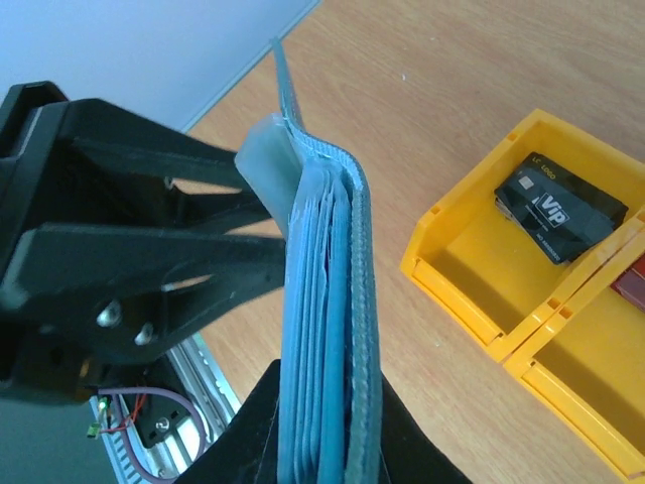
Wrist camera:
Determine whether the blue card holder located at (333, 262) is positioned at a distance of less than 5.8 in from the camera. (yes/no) Yes.
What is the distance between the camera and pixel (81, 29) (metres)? 0.483 m.
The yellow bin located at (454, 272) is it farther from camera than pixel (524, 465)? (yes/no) Yes.
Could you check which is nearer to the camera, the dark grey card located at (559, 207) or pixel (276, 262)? Pixel (276, 262).
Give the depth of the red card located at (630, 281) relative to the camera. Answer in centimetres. 32.2 cm.
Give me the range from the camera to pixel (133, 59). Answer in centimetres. 54.3 cm.
